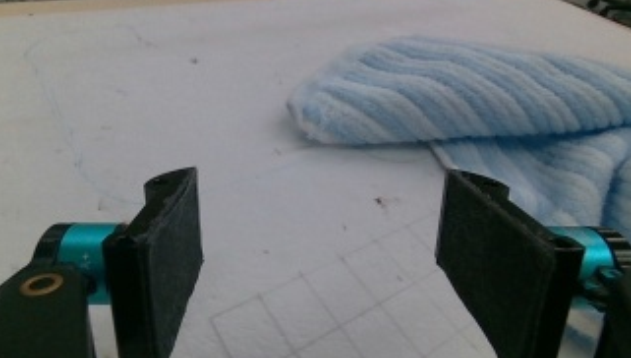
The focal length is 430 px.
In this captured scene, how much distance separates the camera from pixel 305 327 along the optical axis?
15.0 centimetres

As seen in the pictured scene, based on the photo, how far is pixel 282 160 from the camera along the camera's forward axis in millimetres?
217

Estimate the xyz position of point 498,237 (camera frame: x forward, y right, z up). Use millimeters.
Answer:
(83, 34, -11)

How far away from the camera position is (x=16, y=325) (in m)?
0.053

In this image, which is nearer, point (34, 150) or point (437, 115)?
point (34, 150)

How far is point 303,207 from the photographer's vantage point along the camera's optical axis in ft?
0.641

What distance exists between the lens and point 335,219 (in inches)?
7.64

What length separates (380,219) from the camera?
0.657ft

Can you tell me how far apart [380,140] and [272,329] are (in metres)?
0.129

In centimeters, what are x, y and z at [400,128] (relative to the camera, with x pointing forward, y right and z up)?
(23.7, 4.5, 2.7)

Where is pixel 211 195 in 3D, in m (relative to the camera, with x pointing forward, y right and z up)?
(0.188, -0.047, -0.007)

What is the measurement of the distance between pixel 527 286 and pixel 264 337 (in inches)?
3.75

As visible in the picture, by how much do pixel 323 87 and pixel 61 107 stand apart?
14.0cm

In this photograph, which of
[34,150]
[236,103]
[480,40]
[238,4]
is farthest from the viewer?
[480,40]

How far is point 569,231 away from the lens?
87 mm

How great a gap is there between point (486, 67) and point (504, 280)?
0.620ft

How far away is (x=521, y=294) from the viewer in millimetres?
75

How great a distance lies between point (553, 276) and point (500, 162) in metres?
0.186

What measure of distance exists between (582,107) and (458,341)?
0.152 meters

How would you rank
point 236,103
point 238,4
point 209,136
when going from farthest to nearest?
point 238,4 → point 236,103 → point 209,136

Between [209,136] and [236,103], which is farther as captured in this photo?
[236,103]

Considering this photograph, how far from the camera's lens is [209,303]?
14.9 cm

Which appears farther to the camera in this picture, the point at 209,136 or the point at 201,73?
the point at 201,73
